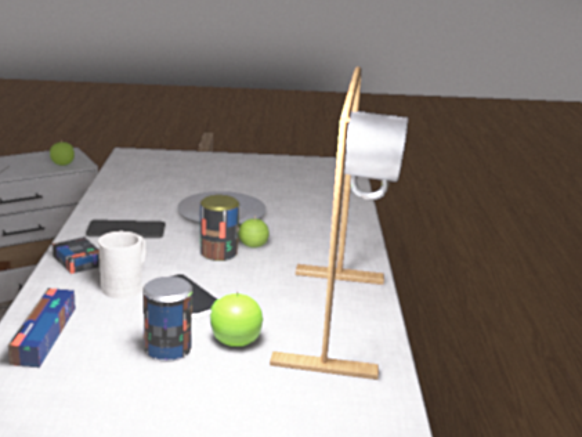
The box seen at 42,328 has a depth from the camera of 117 centimeters.
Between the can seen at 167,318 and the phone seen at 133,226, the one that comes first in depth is the can.
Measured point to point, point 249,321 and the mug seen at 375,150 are 31 centimeters apart.
